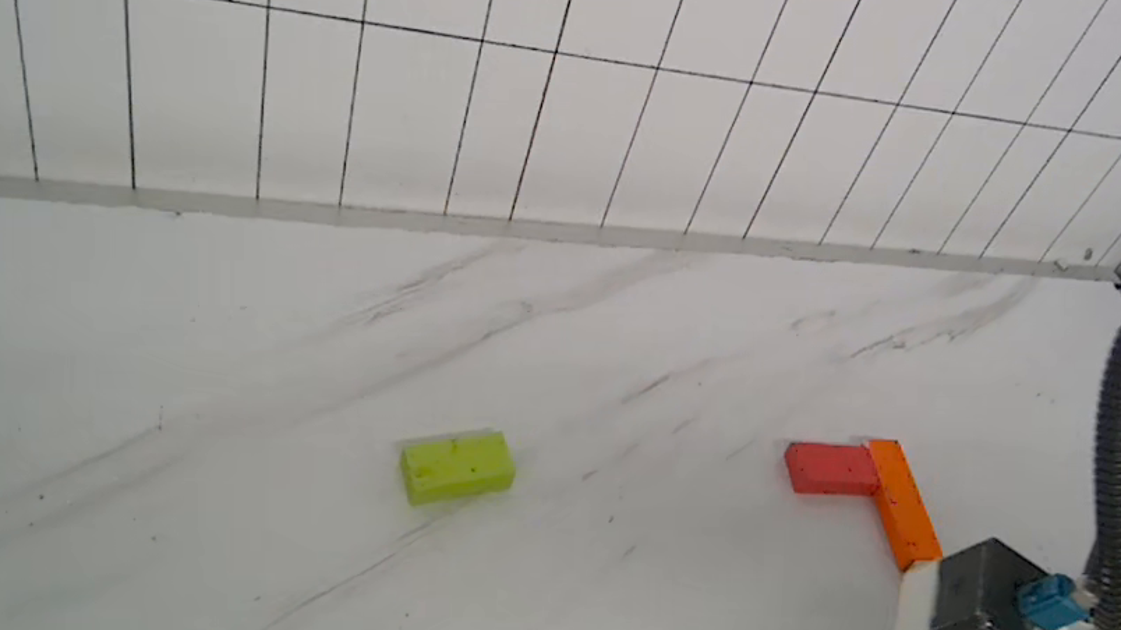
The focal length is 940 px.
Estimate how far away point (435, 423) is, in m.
0.567
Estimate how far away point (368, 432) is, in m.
0.546
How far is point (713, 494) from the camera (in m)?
0.596
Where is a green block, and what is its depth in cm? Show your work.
Position in the image: (451, 467)
Edges: (404, 476), (511, 457)
Apparent size = √((511 - 404)² + (476 - 457)²) = 109 px
Physical size ≈ 6.1 cm
Distance from the camera = focal length · physical size / apparent size = 940 · 6.1 / 109 = 52.6 cm
